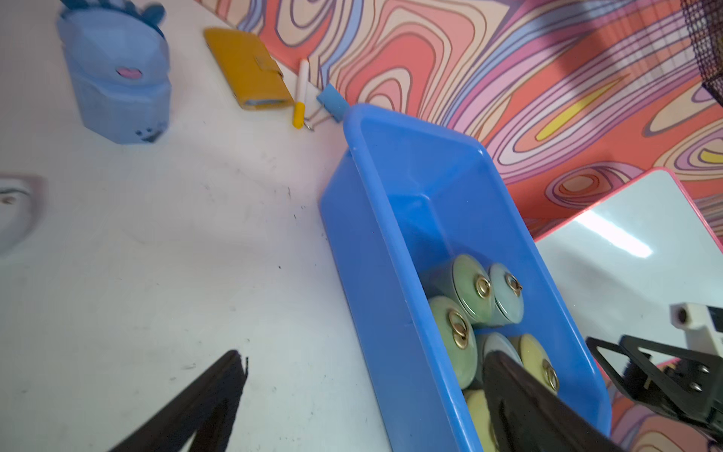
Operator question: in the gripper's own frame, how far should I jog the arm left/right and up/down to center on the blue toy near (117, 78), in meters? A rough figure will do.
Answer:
It's 0.17 m left and 0.09 m up.
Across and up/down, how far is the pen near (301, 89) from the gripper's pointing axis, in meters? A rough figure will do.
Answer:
Move 0.09 m left and 0.08 m up.
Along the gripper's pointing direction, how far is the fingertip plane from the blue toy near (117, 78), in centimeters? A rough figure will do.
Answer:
Looks like 14 cm.
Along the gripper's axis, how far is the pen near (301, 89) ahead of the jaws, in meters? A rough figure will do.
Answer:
About 0.36 m.
